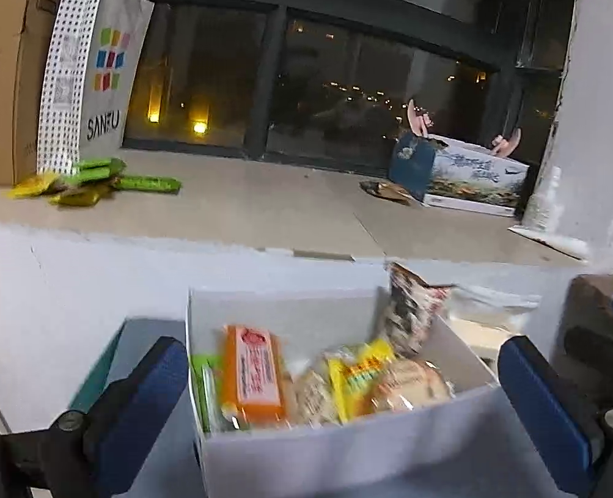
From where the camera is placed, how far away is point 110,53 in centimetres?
65.9

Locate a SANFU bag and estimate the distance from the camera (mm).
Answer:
(100, 76), 655 mm

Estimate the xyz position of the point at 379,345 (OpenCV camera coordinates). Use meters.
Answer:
(0.082, 0.110, 0.413)

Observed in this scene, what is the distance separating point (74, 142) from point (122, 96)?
0.842 ft

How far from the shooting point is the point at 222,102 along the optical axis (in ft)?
3.06

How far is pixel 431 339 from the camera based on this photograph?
0.43m

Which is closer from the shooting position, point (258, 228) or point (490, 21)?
point (258, 228)

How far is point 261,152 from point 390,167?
367 mm

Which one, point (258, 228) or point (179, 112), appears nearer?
point (258, 228)

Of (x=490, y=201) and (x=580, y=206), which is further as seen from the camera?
(x=490, y=201)

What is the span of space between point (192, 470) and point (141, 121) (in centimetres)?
88.7

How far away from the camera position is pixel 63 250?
1.496ft

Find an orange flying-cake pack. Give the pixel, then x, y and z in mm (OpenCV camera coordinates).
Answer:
(253, 376), at (-50, 116, 329)

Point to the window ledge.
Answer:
(262,205)

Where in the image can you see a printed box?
(464, 174)

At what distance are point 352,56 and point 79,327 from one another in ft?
2.98

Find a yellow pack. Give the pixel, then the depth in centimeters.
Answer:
(357,379), 39.1 centimeters

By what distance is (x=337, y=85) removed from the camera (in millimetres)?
956

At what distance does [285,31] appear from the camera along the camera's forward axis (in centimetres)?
86.5

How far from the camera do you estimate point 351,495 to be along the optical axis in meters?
0.31

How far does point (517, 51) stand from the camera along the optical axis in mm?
921

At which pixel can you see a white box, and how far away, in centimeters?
(348,449), 28.1 centimeters

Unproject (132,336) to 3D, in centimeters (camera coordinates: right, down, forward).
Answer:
(-24.6, 12.3, 48.0)
